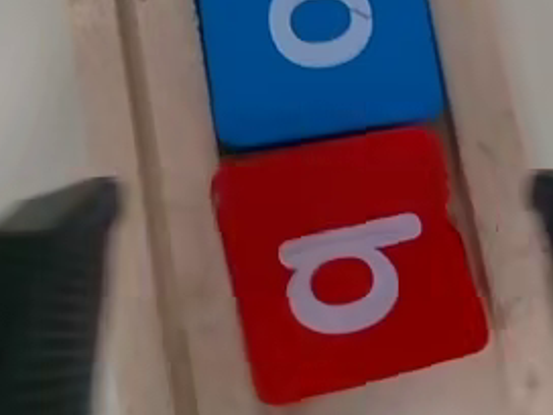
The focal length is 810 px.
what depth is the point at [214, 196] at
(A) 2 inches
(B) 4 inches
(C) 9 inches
B
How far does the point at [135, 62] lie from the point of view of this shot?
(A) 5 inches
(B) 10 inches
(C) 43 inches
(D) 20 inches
A
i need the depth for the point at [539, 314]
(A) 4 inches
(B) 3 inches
A
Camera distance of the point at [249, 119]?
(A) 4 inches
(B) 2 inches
A
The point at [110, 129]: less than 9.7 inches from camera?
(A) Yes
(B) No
A
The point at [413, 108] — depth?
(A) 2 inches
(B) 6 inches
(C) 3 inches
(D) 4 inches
D
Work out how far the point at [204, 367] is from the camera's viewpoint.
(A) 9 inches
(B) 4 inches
B
